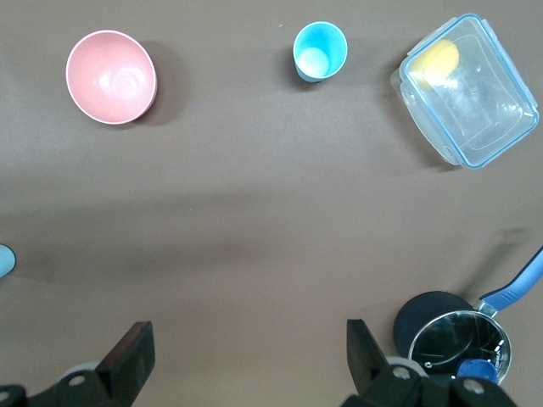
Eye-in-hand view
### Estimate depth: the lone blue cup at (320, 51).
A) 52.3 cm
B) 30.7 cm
A

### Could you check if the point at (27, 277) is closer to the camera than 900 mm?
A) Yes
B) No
A

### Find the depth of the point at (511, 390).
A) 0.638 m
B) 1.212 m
A

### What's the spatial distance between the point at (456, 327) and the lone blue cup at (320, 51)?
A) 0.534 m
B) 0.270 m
A

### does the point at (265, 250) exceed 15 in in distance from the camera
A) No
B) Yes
B

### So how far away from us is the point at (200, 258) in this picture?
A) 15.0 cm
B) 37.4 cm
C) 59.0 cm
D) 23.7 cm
C

